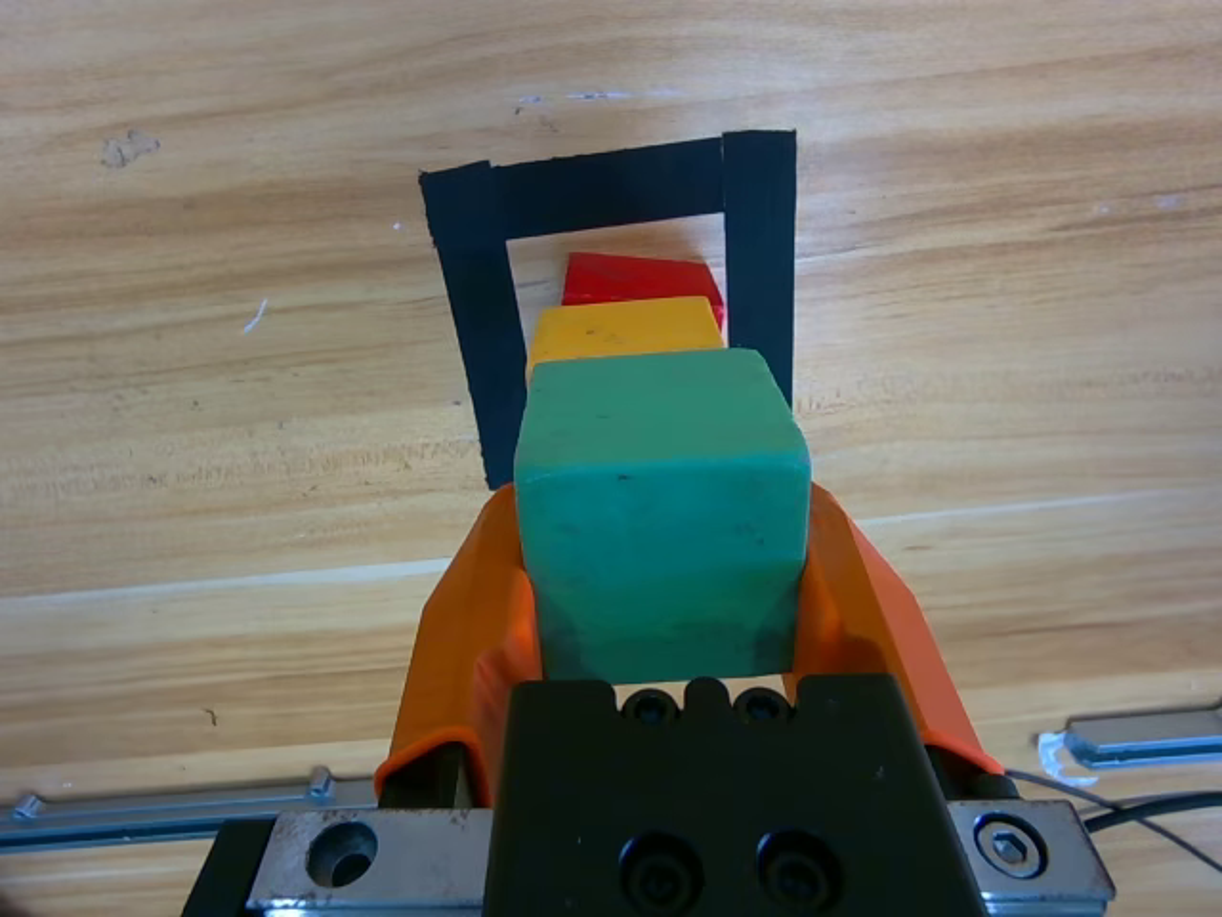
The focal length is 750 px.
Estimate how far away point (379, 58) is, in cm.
19.0
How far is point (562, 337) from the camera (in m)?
0.157
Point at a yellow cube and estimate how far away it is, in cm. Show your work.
Pixel: (638, 325)
Edges: (534, 343), (713, 316)
Span in the image = √((713 - 534)² + (343 - 316)²) = 181 px
Actual span ≈ 3.9 cm
Depth = focal length · actual span / span in the image = 750 · 3.9 / 181 = 16.2 cm
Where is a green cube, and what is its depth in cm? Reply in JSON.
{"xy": [663, 463], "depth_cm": 10.5}
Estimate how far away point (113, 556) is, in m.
0.269
